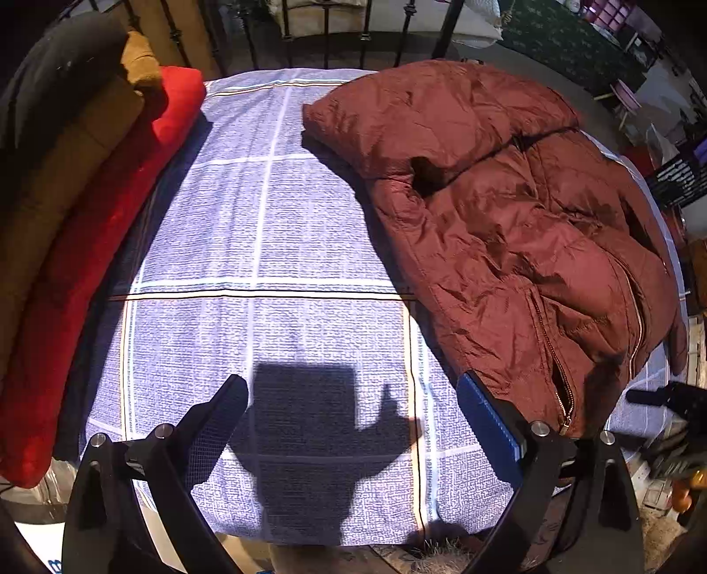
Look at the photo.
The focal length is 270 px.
Seen from the camera, of the surface at x=545, y=242 and the surface at x=215, y=150 the further one is the surface at x=215, y=150.
Of the surface at x=229, y=474 and the surface at x=194, y=269, the more distant from the viewpoint is the surface at x=194, y=269.
The surface at x=194, y=269 lies at a distance from the surface at x=215, y=150 of about 0.171 meters.
In this image, the depth of the surface at x=183, y=346 is roughly 0.209 meters.
The surface at x=267, y=262 lies at roughly 0.246 meters from the camera.
The surface at x=239, y=185 sits 0.268 meters from the camera.
